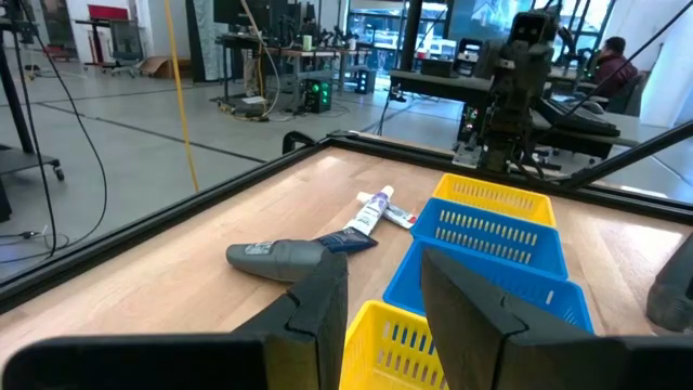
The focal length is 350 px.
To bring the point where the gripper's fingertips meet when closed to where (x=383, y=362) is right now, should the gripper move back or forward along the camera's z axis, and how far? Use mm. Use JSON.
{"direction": "forward", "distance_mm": 161}

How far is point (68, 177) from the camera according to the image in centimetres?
256.3

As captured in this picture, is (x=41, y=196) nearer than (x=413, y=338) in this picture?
No

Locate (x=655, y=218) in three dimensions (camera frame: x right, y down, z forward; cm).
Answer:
(55.3, 3.6, 62.5)

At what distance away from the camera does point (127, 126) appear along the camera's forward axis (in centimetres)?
379.5

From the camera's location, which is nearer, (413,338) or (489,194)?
(413,338)

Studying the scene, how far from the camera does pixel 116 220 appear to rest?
6.779ft

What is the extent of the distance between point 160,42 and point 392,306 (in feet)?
24.704

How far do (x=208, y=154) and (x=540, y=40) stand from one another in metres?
3.214

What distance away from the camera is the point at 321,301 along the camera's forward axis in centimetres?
7.1

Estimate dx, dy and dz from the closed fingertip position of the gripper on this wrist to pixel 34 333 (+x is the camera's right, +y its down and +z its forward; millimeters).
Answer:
(-265, 90, 171)

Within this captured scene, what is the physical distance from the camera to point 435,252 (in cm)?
10.1

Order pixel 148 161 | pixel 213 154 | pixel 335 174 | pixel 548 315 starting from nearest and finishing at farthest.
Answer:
pixel 548 315
pixel 335 174
pixel 148 161
pixel 213 154

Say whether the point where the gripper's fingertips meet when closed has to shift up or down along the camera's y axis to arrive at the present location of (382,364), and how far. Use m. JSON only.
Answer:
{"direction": "down", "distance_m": 0.110}

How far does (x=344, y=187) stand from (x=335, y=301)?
542 mm

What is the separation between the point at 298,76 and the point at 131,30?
357.7 centimetres

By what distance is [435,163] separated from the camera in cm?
75.4

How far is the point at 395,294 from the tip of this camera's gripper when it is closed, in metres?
0.197

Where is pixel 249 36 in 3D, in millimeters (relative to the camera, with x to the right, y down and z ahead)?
(-1293, -2102, 4523)

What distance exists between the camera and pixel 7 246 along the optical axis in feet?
5.765

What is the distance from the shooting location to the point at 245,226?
0.465 meters

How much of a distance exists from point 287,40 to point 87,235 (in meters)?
3.591

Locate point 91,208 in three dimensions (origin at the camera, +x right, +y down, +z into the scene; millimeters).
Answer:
(-1611, 63, 2170)

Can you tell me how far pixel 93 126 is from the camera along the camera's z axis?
146.10 inches

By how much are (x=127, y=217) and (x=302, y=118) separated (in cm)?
316.5

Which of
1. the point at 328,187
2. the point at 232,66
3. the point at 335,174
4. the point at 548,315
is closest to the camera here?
the point at 548,315

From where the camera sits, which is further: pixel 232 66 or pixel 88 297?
pixel 232 66
